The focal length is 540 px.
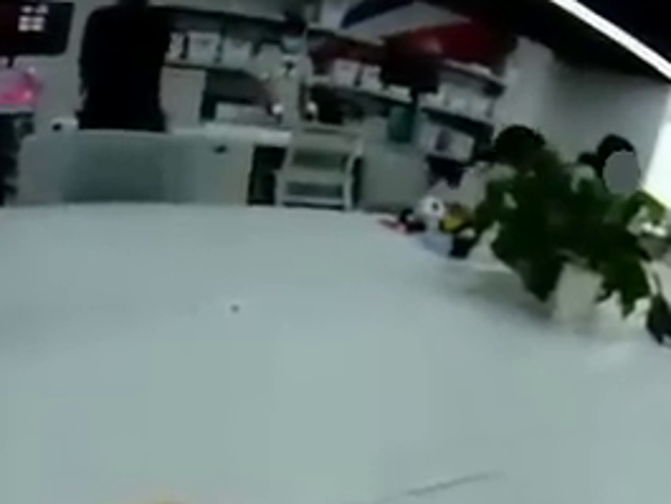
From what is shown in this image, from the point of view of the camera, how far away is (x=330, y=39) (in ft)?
16.439

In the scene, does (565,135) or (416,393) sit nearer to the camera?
(416,393)

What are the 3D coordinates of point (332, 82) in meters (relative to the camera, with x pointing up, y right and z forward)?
(1.686, -0.051, 5.135)

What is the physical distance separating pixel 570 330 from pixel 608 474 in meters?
0.432

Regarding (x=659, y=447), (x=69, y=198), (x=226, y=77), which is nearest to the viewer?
(x=659, y=447)

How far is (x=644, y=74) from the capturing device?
5382 mm

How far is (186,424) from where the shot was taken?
448 millimetres

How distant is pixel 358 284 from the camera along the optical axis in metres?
0.886

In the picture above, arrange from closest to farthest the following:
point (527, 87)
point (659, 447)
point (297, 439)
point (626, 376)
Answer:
point (297, 439) → point (659, 447) → point (626, 376) → point (527, 87)

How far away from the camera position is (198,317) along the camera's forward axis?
66.4cm

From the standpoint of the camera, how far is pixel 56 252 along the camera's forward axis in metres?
0.831

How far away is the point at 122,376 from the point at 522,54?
21.074 ft

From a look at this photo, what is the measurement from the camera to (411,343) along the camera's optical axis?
69.7 centimetres

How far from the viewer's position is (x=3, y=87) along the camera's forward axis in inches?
98.95

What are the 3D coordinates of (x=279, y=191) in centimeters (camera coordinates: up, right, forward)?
(36.3, -32.7, 314.6)

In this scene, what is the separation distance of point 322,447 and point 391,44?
14.519ft

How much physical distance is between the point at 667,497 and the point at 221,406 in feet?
1.535

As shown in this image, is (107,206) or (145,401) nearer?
(145,401)

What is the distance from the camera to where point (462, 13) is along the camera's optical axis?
17.793 feet

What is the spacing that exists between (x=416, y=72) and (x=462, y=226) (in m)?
3.431

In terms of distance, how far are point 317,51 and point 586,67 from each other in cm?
346.2

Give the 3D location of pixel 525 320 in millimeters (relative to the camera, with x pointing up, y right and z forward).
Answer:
(-110, 324, 875)

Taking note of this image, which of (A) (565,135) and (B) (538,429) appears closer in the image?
(B) (538,429)
